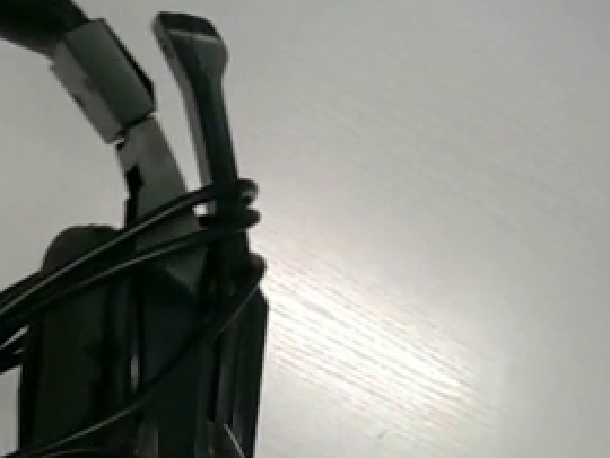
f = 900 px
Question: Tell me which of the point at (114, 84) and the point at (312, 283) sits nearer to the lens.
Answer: the point at (114, 84)

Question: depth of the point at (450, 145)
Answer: about 0.458 meters

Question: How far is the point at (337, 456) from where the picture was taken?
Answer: about 0.403 meters

